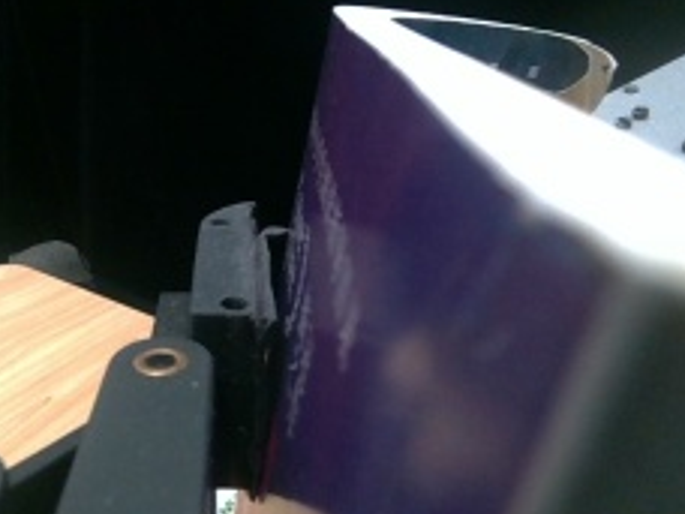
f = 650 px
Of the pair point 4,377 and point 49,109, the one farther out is point 49,109.
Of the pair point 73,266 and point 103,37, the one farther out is point 73,266.
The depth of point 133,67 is 4.5ft.
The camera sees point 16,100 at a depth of 4.4ft.
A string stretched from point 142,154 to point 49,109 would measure 0.8ft.
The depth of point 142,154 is 4.7ft.
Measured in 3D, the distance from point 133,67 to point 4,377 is 3.5ft.
